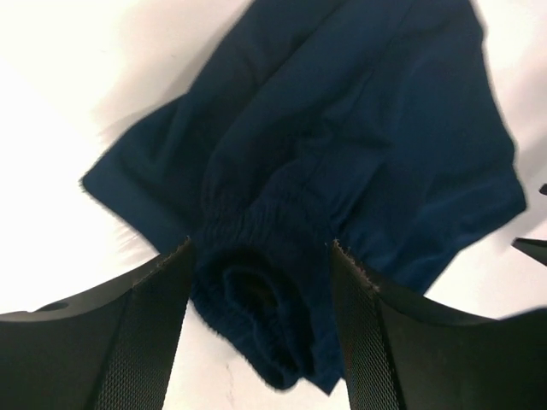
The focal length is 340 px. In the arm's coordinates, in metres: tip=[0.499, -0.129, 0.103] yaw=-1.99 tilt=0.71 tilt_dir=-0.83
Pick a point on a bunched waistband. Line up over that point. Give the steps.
Bunched waistband: pixel (256, 299)
Spot straight below the gripper: (230, 211)
Error right in the image ~ 0.012 m
Error up in the image ~ -0.054 m
Image right, in the arm's axes = (cos(yaw), sin(yaw)) = (cos(-1.99), sin(-1.99)) = (-0.407, -0.913)
Image up, in the arm's axes = (-sin(yaw), cos(yaw)) = (0.913, -0.407)
Move = error right * image right + error up * image up = 0.012 * (-0.407, -0.913) + (-0.054) * (0.913, -0.407) = (-0.054, 0.011) m
Target = tip + move = (0.499, -0.129) + (-0.054, 0.011) = (0.445, -0.118) m
Distance to move = sqrt((-0.054)**2 + 0.011**2) = 0.055 m
Lined up already (within 0.02 m)? 0.055 >= 0.02, so no
